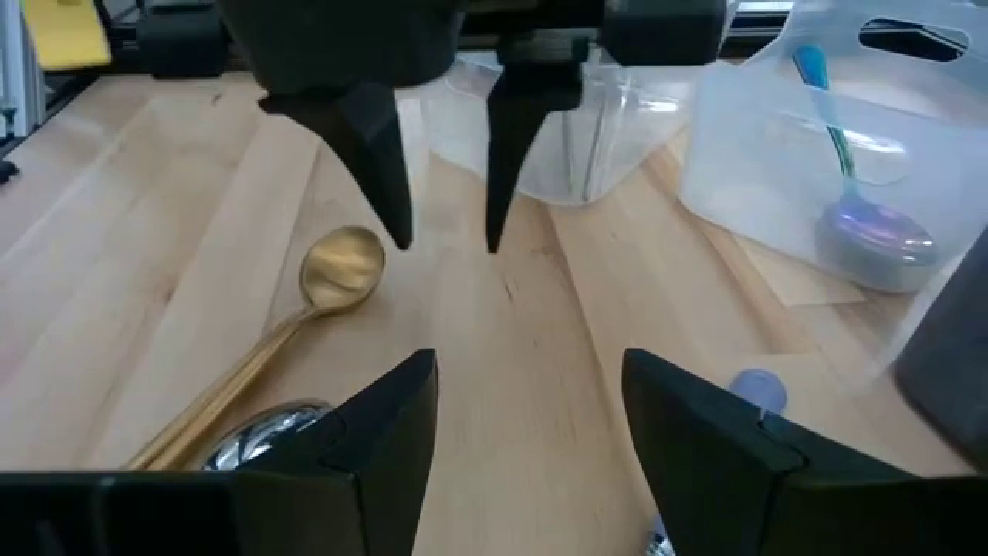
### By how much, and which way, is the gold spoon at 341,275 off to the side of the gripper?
left 7 cm

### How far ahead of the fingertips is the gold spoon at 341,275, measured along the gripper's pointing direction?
about 10 cm

